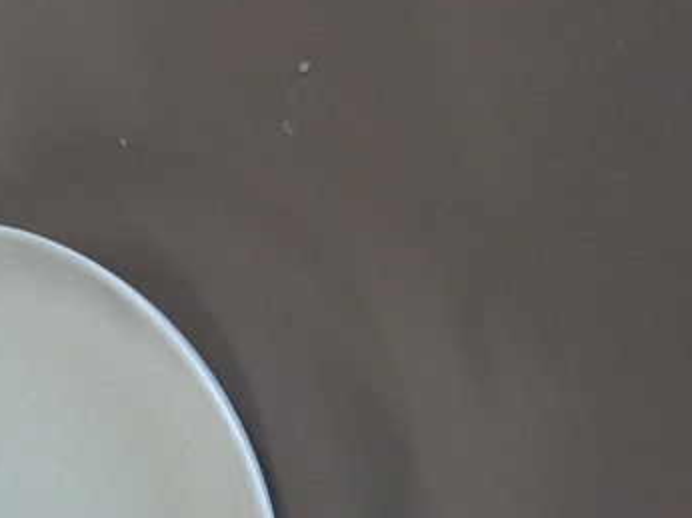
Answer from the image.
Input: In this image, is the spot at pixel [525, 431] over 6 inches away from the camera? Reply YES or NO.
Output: YES
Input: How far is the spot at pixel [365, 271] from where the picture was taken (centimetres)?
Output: It's roughly 25.4 centimetres from the lens.
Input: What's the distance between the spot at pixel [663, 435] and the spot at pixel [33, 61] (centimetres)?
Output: roughly 20.6 centimetres
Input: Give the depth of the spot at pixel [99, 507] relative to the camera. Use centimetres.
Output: 29.0 centimetres or so.
